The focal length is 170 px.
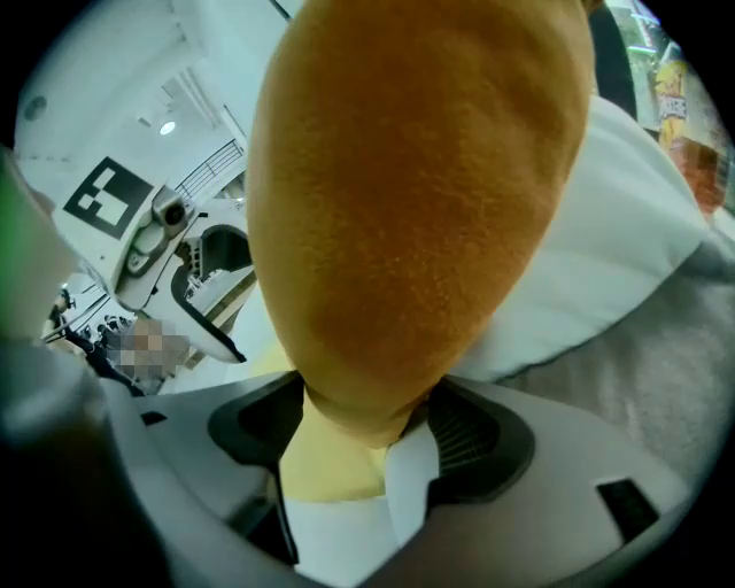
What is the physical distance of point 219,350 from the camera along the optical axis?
0.11m

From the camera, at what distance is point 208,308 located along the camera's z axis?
1.46 m

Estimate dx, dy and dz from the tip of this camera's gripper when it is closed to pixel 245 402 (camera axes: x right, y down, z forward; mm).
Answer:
(-33, -16, -62)

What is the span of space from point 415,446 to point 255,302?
54.7 cm

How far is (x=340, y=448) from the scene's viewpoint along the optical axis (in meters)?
0.20

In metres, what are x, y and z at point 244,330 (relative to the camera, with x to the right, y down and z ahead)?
(-0.386, 0.123, 0.475)

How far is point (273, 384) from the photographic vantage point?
65 millimetres

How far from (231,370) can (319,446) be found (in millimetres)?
406

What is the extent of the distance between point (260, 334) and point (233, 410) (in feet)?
1.61

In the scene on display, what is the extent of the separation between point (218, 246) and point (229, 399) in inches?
6.71

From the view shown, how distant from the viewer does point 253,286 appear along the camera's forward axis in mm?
1465

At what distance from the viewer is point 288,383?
0.236 feet

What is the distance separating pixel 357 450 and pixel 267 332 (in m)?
0.38

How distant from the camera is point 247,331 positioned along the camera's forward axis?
0.47 meters

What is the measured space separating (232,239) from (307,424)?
291 millimetres

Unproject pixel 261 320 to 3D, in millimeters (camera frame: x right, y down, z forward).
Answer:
(-308, 87, 460)

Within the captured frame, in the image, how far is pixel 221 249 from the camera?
150 mm

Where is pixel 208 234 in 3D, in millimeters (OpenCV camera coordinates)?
(-152, -54, 128)

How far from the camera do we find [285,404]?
0.07 meters
